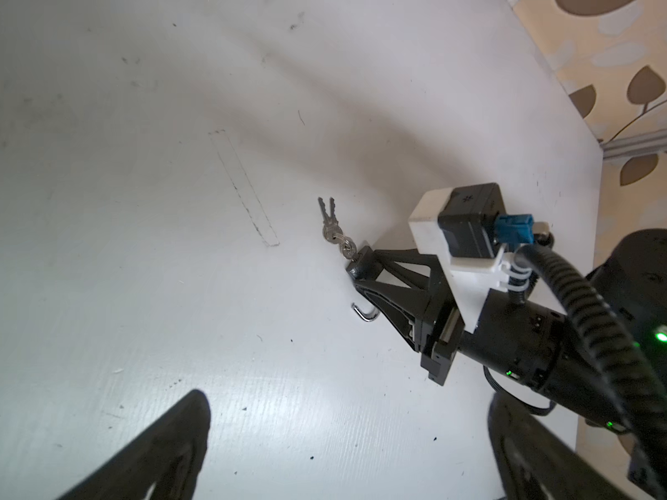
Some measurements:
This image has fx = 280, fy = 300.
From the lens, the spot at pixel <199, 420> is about 93mm away.
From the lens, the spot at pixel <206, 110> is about 207mm away.
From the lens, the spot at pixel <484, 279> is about 169mm away.
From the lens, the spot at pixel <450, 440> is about 353mm away.
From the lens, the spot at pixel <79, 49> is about 173mm away.
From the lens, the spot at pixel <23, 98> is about 162mm away.
